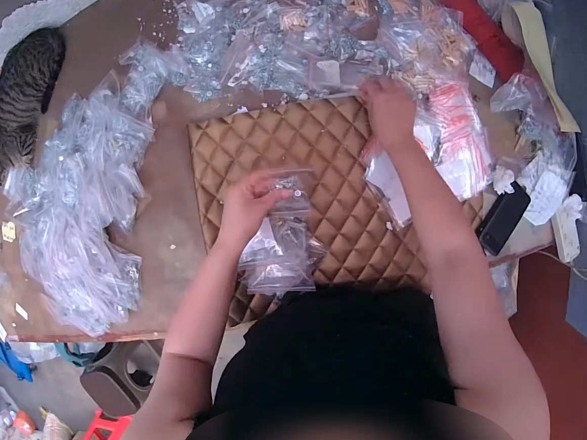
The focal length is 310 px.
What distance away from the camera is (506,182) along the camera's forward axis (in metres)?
0.530

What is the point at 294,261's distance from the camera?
1.865 feet

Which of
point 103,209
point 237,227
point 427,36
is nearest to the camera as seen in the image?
point 237,227

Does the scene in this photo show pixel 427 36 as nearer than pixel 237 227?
No

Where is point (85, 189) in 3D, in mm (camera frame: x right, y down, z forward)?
(-450, -66, 564)

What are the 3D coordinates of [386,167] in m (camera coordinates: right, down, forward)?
(0.172, -0.097, 0.555)

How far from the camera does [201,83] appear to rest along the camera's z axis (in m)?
0.549

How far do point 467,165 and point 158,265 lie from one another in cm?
68.3

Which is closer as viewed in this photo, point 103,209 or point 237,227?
point 237,227

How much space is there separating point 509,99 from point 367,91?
30.8 centimetres

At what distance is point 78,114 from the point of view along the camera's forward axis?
0.553 meters

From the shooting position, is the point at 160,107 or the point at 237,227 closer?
the point at 237,227

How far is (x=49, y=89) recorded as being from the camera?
0.565 m

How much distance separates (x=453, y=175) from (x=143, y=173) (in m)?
0.636

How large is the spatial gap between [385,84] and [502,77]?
31.1 centimetres

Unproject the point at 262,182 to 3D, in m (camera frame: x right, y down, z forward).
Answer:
(-0.045, -0.054, 0.449)

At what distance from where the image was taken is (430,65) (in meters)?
0.506

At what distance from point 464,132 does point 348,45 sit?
27.5cm

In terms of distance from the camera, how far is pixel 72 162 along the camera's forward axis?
1.835 ft

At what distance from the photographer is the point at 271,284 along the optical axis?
21.98 inches

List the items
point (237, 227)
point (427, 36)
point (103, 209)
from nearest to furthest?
point (237, 227), point (427, 36), point (103, 209)

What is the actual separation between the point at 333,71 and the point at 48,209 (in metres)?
0.737

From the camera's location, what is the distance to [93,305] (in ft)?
1.948
